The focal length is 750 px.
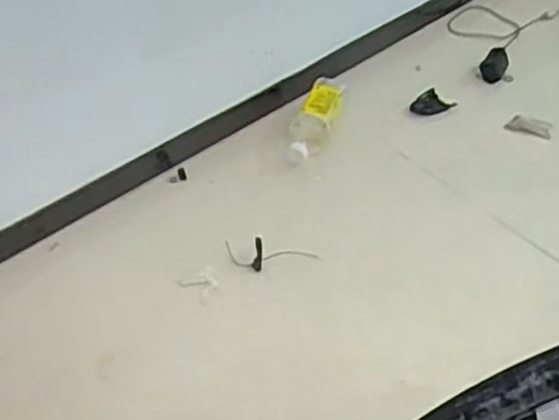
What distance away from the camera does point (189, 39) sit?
3.638 feet

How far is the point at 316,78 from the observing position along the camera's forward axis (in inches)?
50.26

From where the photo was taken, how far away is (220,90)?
1204 mm

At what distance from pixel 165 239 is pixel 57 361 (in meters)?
0.222

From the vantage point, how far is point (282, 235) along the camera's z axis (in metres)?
1.045

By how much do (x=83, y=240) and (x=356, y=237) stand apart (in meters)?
0.386

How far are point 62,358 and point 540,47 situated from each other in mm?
975

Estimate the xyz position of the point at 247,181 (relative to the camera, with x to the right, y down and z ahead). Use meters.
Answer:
(-0.049, -0.043, 1.145)

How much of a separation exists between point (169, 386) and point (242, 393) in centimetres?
10.2

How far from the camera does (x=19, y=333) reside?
3.222ft

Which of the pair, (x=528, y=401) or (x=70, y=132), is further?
(x=70, y=132)

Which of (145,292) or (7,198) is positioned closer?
(7,198)

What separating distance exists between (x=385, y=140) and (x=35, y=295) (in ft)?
1.882

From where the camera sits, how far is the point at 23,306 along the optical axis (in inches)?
39.78

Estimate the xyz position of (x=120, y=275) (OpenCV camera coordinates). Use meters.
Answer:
(-0.219, 0.090, 1.046)

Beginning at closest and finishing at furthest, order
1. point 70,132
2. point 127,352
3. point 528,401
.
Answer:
point 528,401 < point 70,132 < point 127,352

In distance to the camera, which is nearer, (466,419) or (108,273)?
(466,419)

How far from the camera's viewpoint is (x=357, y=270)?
1.024 meters

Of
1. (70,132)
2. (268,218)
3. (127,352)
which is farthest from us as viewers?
(268,218)

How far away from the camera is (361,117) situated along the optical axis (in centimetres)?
120.4

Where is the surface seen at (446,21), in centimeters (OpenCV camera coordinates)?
(30.6, -34.6, 138.0)

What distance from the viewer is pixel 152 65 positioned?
3.600 feet

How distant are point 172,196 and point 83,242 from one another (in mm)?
153
